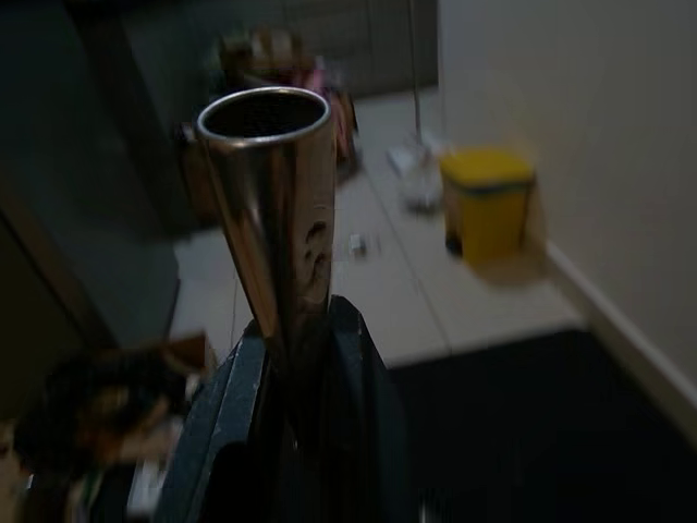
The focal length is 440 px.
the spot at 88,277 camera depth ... 34.7 inches
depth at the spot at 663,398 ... 33.0 inches
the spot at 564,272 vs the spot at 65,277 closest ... The spot at 65,277
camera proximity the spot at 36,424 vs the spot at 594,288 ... The spot at 36,424
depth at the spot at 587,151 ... 36.5 inches
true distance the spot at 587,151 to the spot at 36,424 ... 45.6 inches
